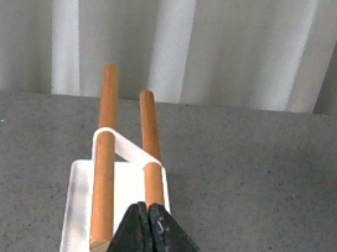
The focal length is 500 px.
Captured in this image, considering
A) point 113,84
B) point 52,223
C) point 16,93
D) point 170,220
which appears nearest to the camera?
point 170,220

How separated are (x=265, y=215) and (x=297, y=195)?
0.06 meters

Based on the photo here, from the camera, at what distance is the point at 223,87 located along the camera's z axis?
74.6 cm

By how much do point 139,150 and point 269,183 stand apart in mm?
250

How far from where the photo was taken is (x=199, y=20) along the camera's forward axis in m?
0.66

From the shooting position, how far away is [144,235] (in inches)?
3.44

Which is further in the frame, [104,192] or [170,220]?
[104,192]

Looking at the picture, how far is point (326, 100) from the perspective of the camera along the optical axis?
78.7cm

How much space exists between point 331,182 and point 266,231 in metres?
0.14

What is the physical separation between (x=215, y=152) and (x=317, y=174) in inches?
4.85

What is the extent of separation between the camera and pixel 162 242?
85 millimetres

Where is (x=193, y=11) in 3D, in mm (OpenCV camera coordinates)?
(31, -147, 644)

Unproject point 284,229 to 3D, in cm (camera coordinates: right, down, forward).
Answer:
(11.8, 10.8, 53.9)

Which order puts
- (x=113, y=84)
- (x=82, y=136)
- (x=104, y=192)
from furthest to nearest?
(x=82, y=136) → (x=113, y=84) → (x=104, y=192)

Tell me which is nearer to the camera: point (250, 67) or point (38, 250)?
point (38, 250)

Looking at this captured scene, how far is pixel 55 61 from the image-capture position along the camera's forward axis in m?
0.69

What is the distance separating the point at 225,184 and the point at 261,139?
12.6 cm

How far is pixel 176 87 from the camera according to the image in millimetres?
719

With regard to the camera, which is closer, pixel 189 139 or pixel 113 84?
pixel 113 84

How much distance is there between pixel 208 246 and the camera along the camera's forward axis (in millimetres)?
499

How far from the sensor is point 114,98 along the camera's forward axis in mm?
433

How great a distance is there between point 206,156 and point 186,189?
77mm

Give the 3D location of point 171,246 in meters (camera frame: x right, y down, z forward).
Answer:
(0.000, 0.020, 0.085)
